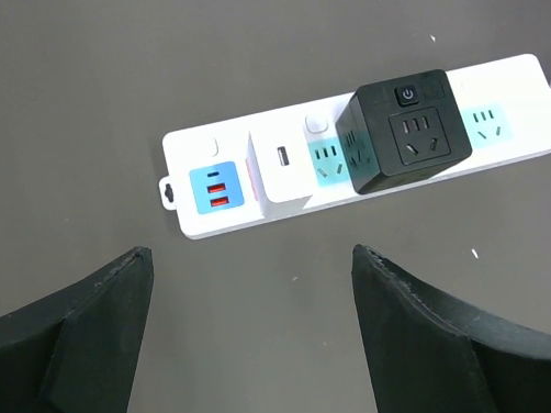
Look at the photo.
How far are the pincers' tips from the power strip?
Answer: About 0.280m.
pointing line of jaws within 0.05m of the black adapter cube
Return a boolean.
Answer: False
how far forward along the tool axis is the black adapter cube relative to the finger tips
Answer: About 0.116m.
